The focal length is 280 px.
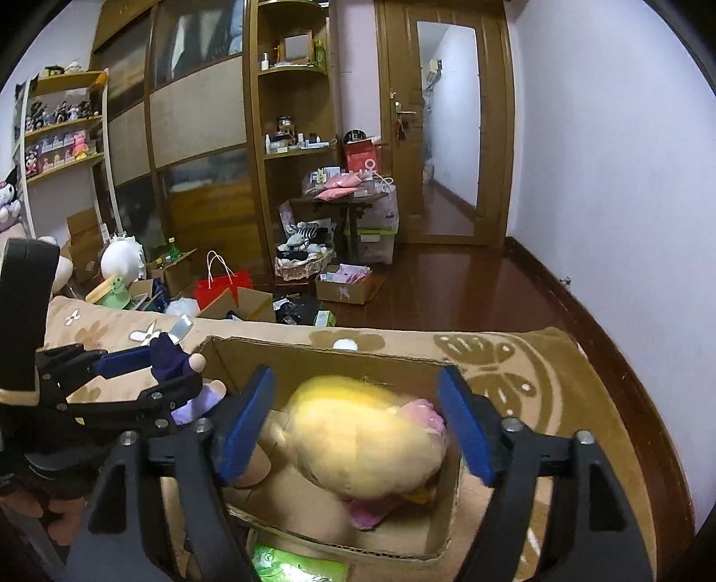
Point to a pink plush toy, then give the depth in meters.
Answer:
[420,410], 0.206 meters

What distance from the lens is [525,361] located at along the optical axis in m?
0.333

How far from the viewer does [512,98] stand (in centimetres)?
127.8

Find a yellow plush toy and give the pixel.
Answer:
(367, 439)

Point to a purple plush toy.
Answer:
(178, 362)

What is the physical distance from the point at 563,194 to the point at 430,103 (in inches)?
40.31

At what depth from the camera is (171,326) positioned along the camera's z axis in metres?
0.449

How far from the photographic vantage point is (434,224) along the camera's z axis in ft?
6.321

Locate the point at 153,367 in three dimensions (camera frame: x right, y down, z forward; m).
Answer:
(-0.150, 0.052, 0.159)

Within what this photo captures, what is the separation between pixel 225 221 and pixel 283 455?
1.423 m

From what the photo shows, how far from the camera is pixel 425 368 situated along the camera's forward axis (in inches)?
8.03

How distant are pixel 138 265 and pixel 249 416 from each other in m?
1.275

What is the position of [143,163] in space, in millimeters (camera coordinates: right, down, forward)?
(-1249, -787, 1112)

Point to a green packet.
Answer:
[295, 566]

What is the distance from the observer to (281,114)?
1188 mm

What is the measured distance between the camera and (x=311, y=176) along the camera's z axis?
1.201m

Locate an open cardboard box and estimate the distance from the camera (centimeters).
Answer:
(321, 358), 22.7 centimeters

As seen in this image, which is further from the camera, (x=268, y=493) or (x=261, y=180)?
(x=261, y=180)

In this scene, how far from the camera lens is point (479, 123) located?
145.7cm

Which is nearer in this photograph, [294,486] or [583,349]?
[294,486]

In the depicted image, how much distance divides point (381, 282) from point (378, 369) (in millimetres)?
1240

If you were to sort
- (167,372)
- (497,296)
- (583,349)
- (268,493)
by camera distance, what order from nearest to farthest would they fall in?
(167,372), (268,493), (583,349), (497,296)
